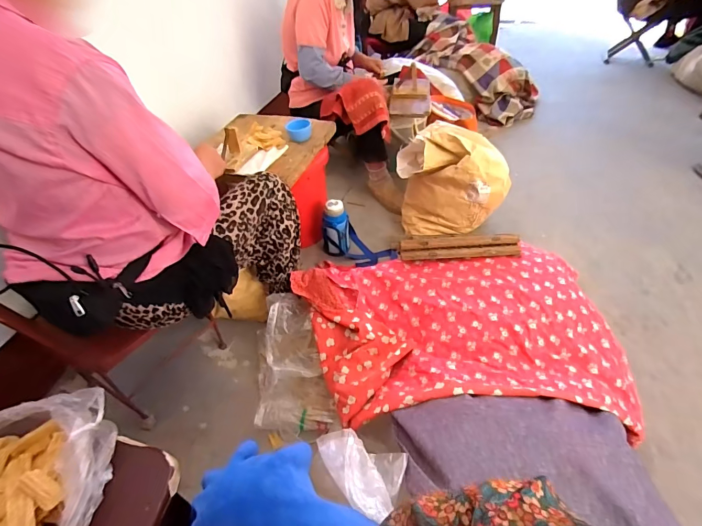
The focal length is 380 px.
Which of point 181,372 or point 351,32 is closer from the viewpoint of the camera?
point 181,372

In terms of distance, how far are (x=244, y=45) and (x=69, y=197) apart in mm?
1624

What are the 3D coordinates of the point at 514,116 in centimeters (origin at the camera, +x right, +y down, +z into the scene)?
(90.6, -81.4, 212.6)

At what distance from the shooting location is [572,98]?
2.37m

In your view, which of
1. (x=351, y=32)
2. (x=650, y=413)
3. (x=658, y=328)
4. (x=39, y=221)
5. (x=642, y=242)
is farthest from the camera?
(x=351, y=32)

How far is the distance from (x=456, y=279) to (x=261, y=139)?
744 mm

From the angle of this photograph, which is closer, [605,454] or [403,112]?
[605,454]

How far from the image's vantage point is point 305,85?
1617 millimetres

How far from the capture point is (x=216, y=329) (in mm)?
1138

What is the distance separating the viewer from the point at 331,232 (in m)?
1.34

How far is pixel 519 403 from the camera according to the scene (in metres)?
0.70

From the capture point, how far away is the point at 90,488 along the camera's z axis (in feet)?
1.48

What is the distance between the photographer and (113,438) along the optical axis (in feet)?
1.68

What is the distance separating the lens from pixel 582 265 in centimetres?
131.4

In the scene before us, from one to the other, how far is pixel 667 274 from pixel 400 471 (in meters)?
1.20

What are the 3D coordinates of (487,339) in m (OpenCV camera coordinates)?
(0.310, 0.174, 0.868)

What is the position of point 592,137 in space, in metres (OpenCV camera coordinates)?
(1.188, -0.619, 1.886)

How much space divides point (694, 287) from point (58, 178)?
169.8 centimetres

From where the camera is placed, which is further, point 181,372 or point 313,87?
point 313,87

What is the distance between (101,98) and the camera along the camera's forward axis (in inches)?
21.81

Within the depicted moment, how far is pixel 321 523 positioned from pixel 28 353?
972mm

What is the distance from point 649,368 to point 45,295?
1439 mm

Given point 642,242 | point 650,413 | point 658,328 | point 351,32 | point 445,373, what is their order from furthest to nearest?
point 351,32 → point 642,242 → point 658,328 → point 650,413 → point 445,373
